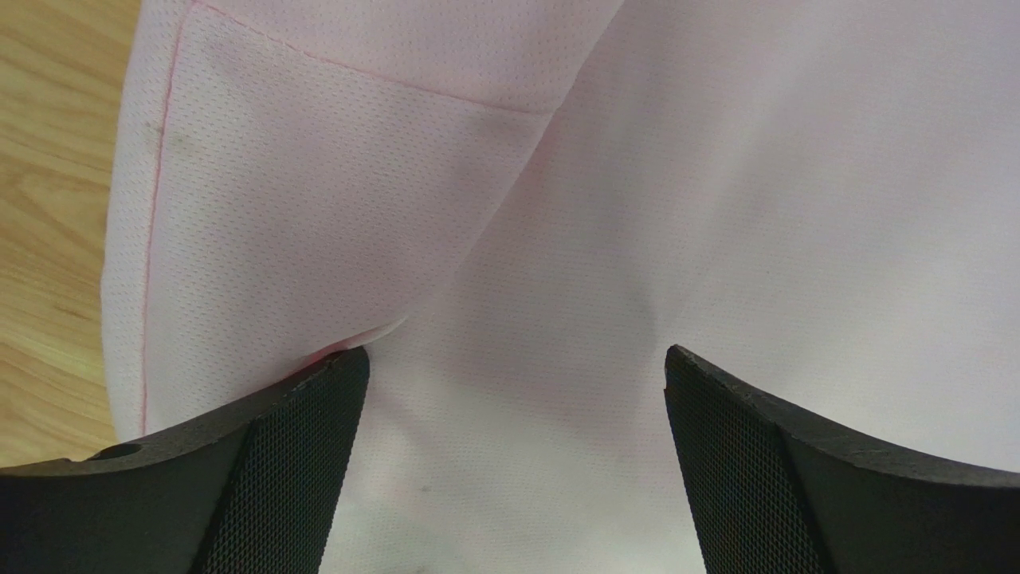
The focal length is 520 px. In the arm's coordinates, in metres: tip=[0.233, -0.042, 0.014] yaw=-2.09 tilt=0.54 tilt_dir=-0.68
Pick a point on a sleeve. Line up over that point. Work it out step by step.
Sleeve: pixel (331, 128)
Spot straight below the gripper: (511, 343)
Error right in the picture ~ -0.042 m
Error up in the picture ~ 0.064 m
Picture right, in the arm's axes = (cos(yaw), sin(yaw)) = (cos(-2.09), sin(-2.09)) = (-0.496, -0.868)
Picture up, in the arm's axes = (-sin(yaw), cos(yaw)) = (0.868, -0.496)
Move = error right * picture right + error up * picture up = -0.042 * (-0.496, -0.868) + 0.064 * (0.868, -0.496) = (0.076, 0.005) m
Goal = tip + move = (0.233, -0.042) + (0.076, 0.005) = (0.309, -0.037) m
Length of the move = sqrt(0.076**2 + 0.005**2) = 0.076 m
Already lined up (within 0.02 m)? 0.076 >= 0.02, so no
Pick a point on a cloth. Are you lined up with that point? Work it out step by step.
Cloth: pixel (511, 190)
Spot straight below the gripper: (511, 343)
Error right in the picture ~ 0.000 m
Error up in the picture ~ 0.047 m
Picture right, in the arm's axes = (cos(yaw), sin(yaw)) = (cos(-2.09), sin(-2.09)) = (-0.496, -0.868)
Picture up, in the arm's axes = (-sin(yaw), cos(yaw)) = (0.868, -0.496)
Move = error right * picture right + error up * picture up = 0.000 * (-0.496, -0.868) + 0.047 * (0.868, -0.496) = (0.041, -0.023) m
Goal = tip + move = (0.233, -0.042) + (0.041, -0.023) = (0.274, -0.065) m
Length of the move = sqrt(0.041**2 + (-0.023)**2) = 0.047 m
Lined up (within 0.02 m)? 0.047 >= 0.02, so no
